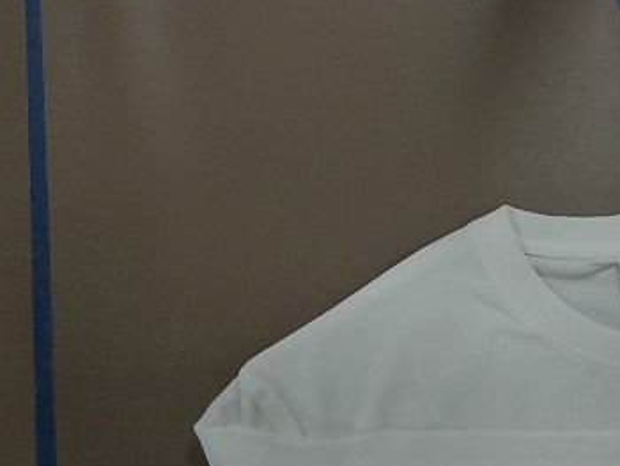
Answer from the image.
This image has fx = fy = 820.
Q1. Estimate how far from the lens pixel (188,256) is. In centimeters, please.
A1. Approximately 49.0 centimeters.

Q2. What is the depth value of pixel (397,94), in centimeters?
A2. Approximately 52.8 centimeters.

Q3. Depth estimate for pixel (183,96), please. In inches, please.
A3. Approximately 20.9 inches.

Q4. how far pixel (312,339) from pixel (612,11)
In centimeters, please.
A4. Approximately 30.8 centimeters.

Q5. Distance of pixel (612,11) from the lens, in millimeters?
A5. Approximately 550 millimeters.

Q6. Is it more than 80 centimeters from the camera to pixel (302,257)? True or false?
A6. False.

